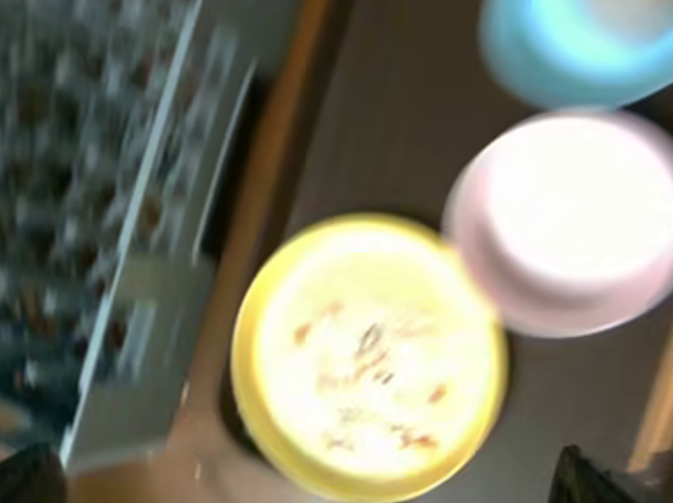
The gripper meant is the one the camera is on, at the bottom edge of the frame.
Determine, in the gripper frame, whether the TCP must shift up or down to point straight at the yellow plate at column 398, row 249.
down
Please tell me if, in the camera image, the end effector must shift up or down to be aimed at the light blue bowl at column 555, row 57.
up
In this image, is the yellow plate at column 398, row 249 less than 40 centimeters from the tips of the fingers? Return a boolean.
true
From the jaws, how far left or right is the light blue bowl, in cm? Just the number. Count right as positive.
+15.1
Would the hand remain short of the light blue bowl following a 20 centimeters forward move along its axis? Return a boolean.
true
